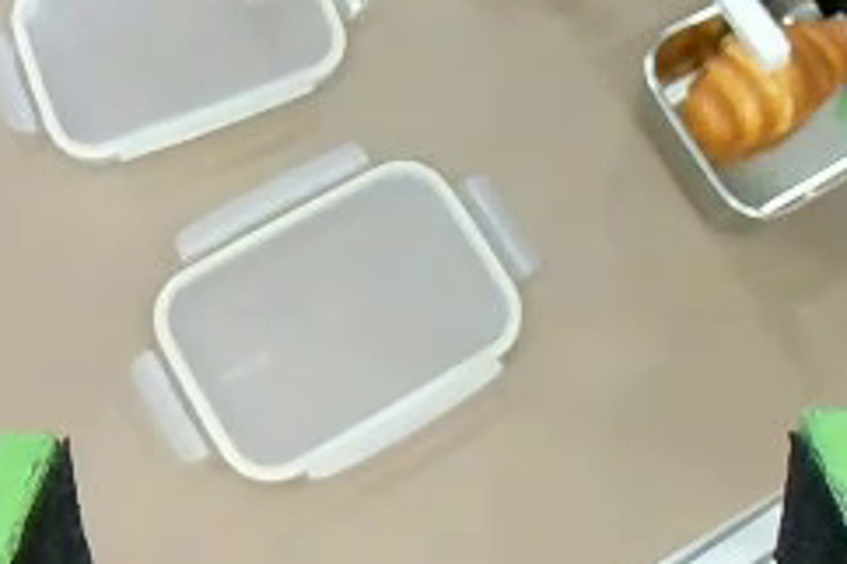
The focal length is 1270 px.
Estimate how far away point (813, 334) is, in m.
0.727
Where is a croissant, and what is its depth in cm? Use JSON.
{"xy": [740, 110], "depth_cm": 74.5}
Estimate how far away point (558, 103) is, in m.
0.770
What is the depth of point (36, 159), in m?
0.719
